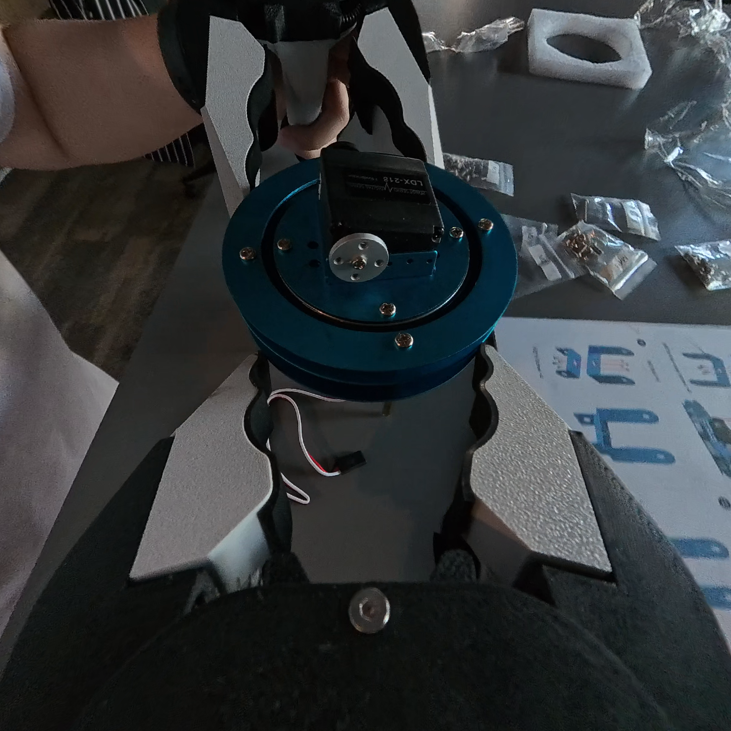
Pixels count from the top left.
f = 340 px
Which has the lower depth value, the surface at column 425, row 319 or the surface at column 595, row 428?
the surface at column 425, row 319
How far is the surface at column 368, row 396 beyond the surface at column 199, row 616 as seen from the camera in millimetres?
79 millimeters
Judging by depth only, is the surface at column 297, row 8 nearer to the viewer than the surface at column 535, row 74? (yes/no)
yes
How far back from the lens is the surface at column 331, row 184 in millimetres?
118 millimeters
